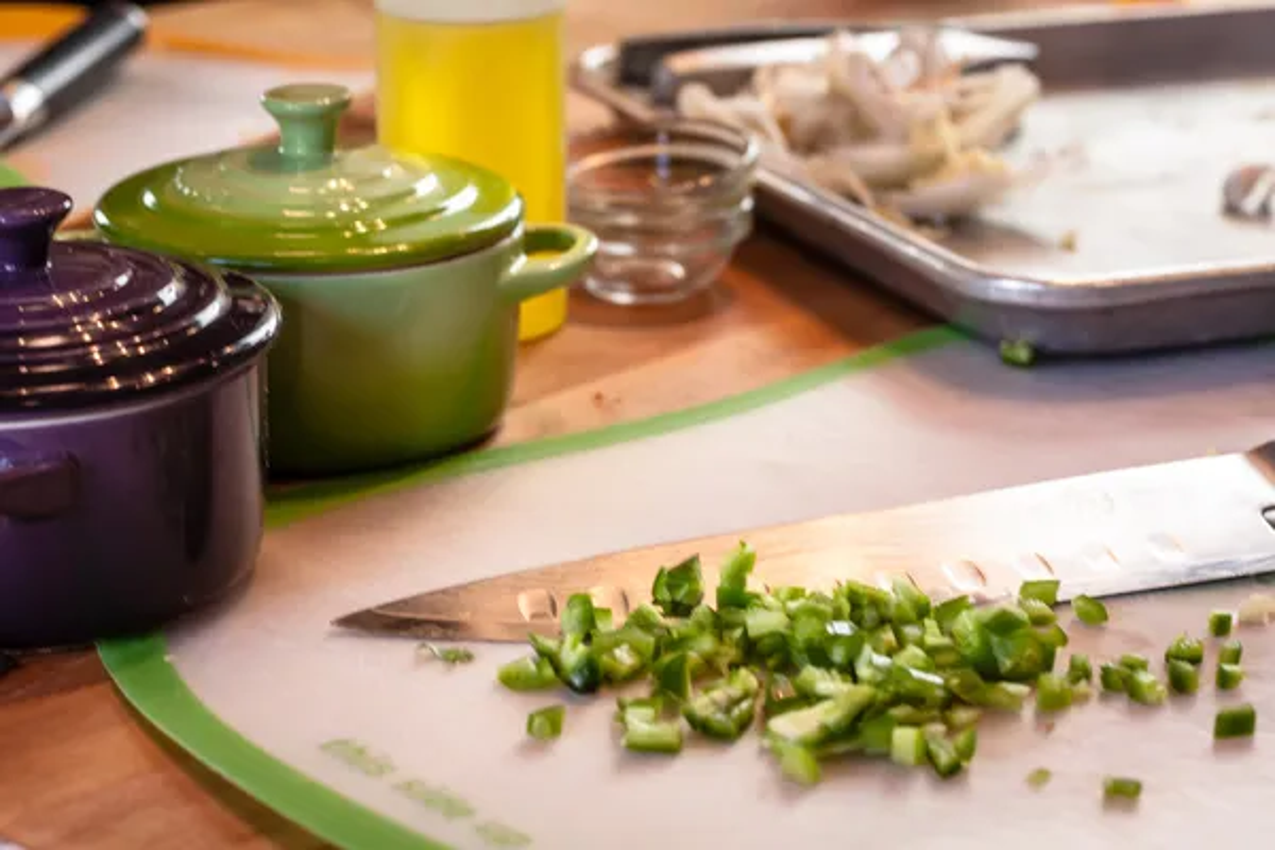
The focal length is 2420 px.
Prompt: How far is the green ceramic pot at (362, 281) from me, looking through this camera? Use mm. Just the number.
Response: 560

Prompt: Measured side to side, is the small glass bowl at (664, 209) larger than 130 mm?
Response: Nope

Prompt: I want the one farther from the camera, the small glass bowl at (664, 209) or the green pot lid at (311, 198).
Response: small glass bowl

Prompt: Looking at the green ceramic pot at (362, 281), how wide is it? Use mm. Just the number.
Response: 97

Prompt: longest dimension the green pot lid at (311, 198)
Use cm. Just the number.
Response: 9.9

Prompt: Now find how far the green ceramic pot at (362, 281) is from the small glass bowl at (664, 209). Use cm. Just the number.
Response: 15.4

